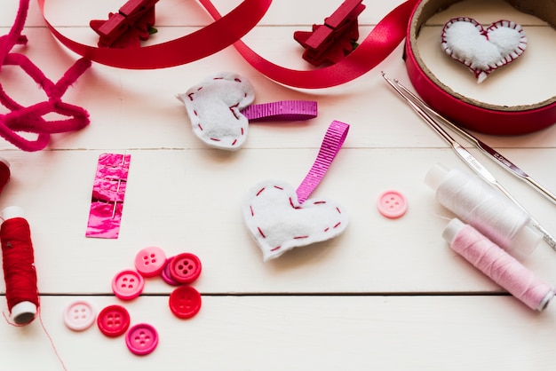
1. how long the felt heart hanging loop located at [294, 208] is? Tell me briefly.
That's around 0.061m.
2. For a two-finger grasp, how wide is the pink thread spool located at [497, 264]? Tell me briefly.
Something like 0.011m.
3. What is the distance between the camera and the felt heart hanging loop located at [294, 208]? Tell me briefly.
I'd estimate 0.399m.
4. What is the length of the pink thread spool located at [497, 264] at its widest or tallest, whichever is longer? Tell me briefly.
It measures roughly 0.048m.
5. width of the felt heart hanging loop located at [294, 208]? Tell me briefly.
About 0.035m, judging by the image.
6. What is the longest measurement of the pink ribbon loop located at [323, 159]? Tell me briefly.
I make the pink ribbon loop located at [323, 159] about 0.038m.
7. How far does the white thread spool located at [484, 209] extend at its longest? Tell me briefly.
close to 0.051m
